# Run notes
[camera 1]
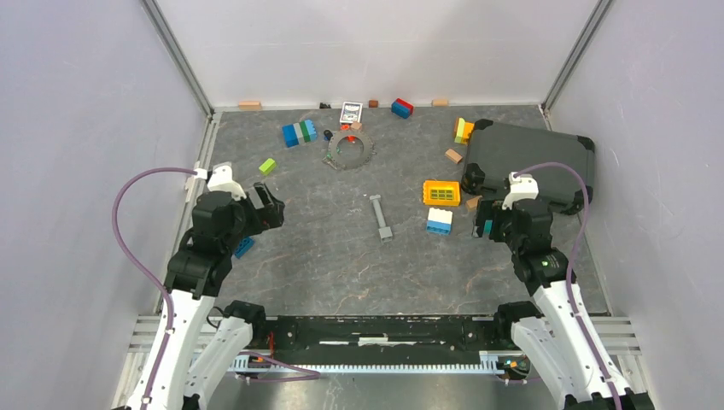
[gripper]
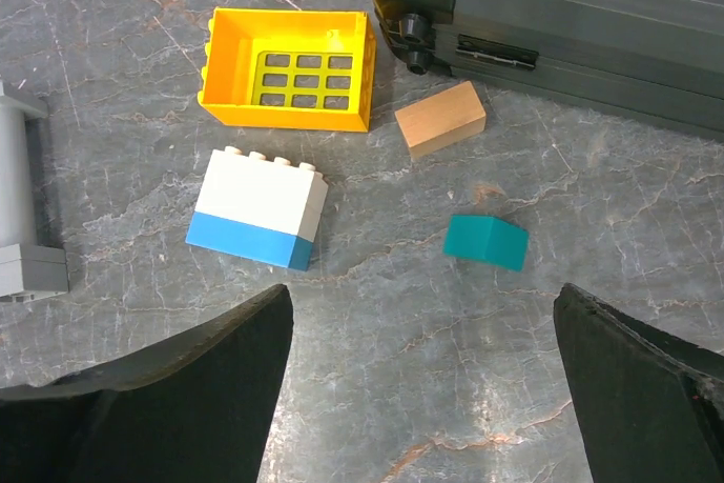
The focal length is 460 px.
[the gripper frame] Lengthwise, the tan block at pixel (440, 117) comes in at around 50 millimeters.
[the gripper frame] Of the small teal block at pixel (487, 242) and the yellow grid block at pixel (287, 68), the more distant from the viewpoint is the yellow grid block.
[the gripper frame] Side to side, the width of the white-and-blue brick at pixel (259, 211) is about 71 millimeters.
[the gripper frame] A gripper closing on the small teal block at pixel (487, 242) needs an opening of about 27 millimeters.
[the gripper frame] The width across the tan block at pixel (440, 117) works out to 31 millimeters.
